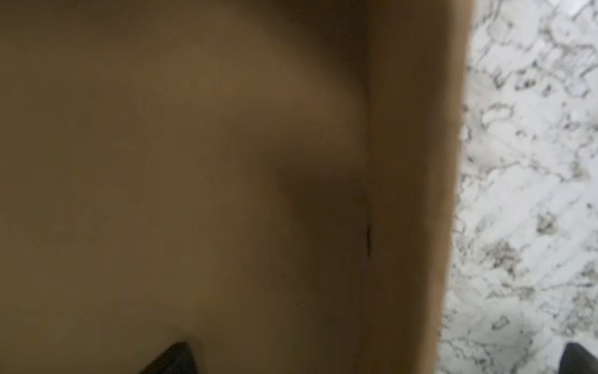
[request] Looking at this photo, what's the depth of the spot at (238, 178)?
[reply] 91 mm, roughly.
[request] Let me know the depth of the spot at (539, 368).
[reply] The depth is 81 mm.
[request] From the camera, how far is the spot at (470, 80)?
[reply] The camera is 74 mm from the spot at (470, 80).
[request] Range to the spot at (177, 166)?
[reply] Approximately 92 mm.
